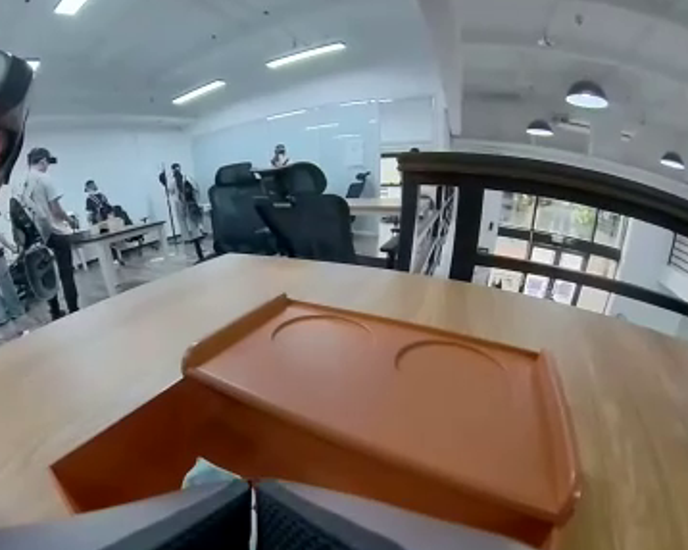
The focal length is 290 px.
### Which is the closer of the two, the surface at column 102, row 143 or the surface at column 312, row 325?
The surface at column 312, row 325

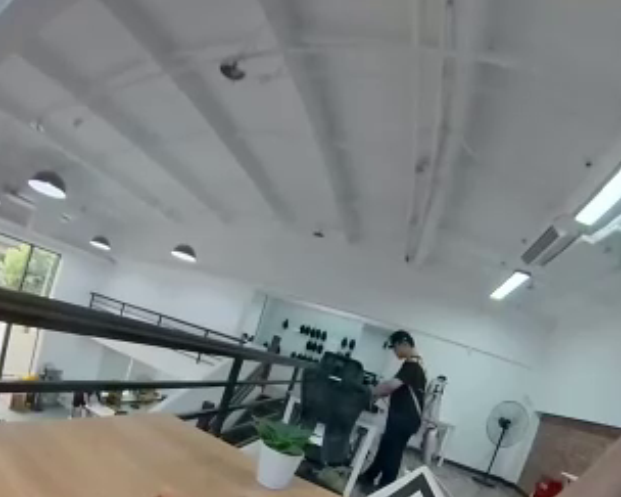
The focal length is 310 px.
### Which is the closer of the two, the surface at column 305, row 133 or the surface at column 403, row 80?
The surface at column 403, row 80

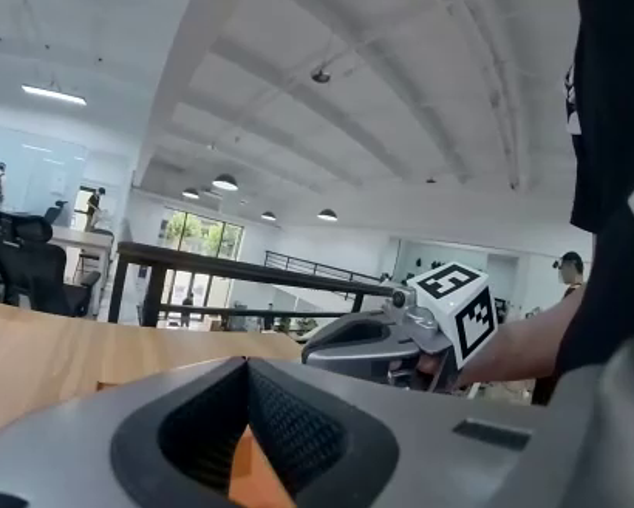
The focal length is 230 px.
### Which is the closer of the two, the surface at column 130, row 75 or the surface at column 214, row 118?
The surface at column 130, row 75

